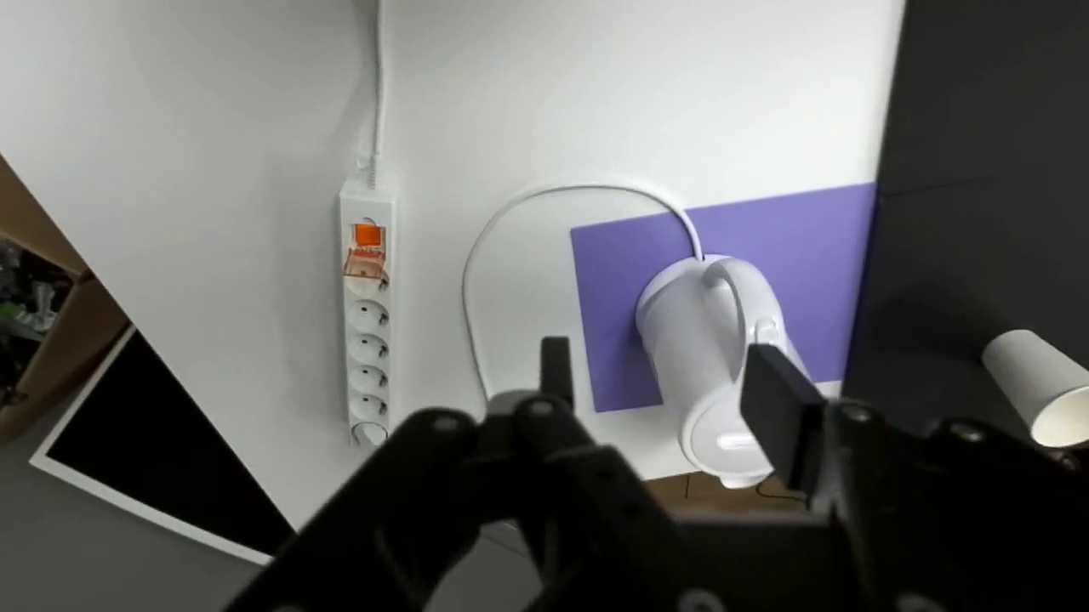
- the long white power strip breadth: 49 mm
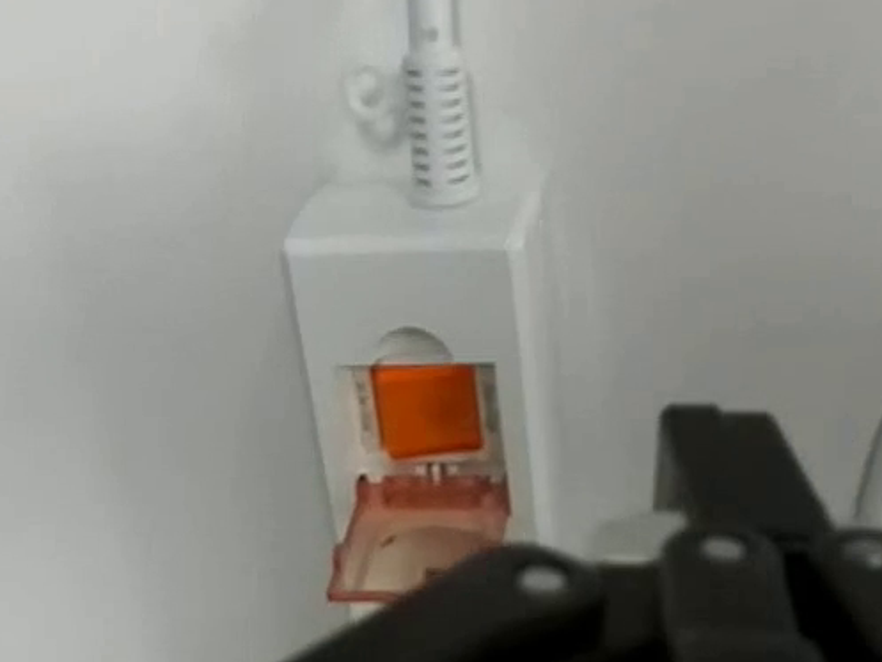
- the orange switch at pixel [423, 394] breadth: 21 mm
